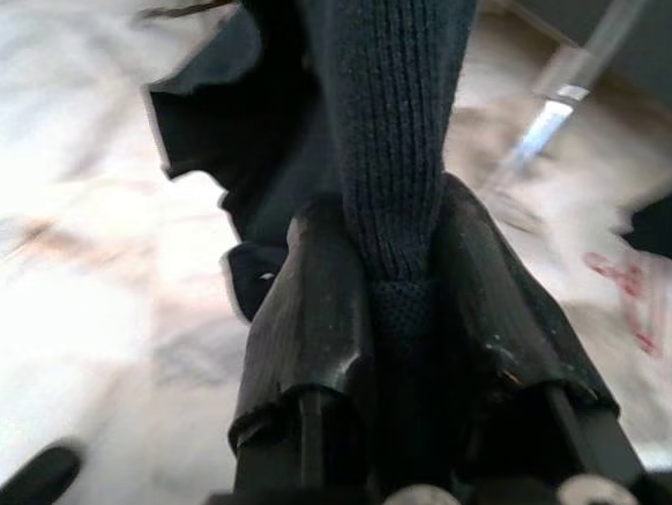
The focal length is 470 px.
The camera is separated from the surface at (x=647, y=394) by 852 mm.
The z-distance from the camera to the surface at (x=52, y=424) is 696 mm.
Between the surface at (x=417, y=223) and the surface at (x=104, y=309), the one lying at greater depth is the surface at (x=104, y=309).
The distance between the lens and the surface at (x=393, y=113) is 61 mm.
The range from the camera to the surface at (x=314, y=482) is 65 mm.
